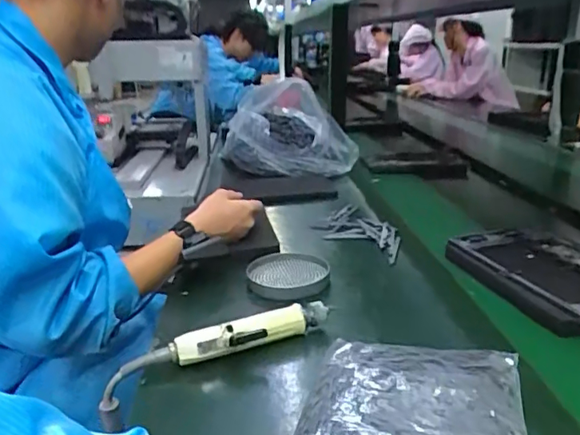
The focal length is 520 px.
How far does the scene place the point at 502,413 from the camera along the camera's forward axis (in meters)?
0.428

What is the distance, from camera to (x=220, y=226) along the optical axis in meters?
0.810

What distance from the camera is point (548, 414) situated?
451 mm

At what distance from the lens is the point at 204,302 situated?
770mm

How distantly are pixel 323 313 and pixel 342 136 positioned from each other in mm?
728

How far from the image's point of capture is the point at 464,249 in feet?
2.570

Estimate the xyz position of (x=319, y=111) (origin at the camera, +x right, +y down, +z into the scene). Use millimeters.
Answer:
(71, -250, 1230)

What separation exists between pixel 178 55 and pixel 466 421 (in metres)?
1.345

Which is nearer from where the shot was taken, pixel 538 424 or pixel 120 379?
pixel 538 424

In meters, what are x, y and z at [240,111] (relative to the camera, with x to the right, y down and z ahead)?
(-0.112, -0.242, 1.189)

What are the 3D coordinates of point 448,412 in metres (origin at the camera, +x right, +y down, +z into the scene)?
(0.131, 0.161, 0.430)

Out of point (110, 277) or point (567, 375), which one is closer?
point (567, 375)

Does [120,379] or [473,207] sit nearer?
[120,379]

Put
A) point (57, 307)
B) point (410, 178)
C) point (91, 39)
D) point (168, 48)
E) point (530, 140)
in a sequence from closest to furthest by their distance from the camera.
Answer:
point (57, 307) < point (91, 39) < point (410, 178) < point (168, 48) < point (530, 140)

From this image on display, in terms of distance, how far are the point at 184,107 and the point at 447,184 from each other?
2.906 feet

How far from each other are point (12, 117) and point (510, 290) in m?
0.624

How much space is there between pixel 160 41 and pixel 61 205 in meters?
1.086

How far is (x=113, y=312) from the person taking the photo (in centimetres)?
63.1

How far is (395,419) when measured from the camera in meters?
0.425

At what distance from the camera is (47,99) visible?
595 mm

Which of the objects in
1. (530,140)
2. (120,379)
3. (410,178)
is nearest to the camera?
(120,379)

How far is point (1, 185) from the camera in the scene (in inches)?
21.99

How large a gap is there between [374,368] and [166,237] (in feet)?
1.255
